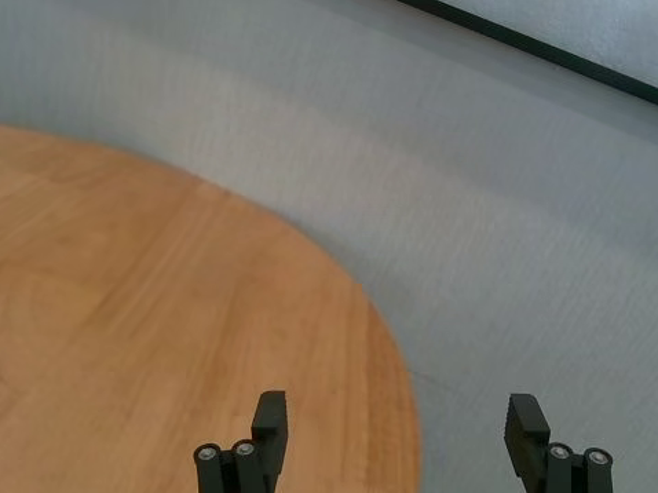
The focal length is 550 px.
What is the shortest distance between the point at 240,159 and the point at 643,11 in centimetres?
39.5

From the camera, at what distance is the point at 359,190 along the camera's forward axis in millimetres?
562

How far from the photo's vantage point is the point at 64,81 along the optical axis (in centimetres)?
62.9

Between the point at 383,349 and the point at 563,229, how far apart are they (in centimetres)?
21.7

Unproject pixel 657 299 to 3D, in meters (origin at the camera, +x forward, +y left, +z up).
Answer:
(0.502, -0.317, -0.051)

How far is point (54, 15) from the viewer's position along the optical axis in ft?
1.972

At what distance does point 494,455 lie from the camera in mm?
631

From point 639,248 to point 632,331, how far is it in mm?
90

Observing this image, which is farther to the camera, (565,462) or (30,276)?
(30,276)

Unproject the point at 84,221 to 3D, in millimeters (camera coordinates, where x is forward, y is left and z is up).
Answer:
(470, 206, 21)

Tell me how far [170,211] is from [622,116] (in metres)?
0.418

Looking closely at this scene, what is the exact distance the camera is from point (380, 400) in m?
0.382

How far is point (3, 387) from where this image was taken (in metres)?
0.302

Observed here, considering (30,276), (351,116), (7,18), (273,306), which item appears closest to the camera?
(30,276)

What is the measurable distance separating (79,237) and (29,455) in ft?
0.701

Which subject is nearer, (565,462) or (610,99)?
(565,462)

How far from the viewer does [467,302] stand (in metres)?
0.569

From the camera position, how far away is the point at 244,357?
1.247ft

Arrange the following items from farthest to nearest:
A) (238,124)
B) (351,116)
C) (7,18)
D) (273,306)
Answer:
(7,18)
(238,124)
(351,116)
(273,306)

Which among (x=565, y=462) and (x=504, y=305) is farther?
(x=504, y=305)

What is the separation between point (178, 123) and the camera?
60.2 centimetres

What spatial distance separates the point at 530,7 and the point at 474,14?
0.045 metres

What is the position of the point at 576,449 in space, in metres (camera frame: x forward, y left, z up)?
(0.592, -0.281, -0.231)
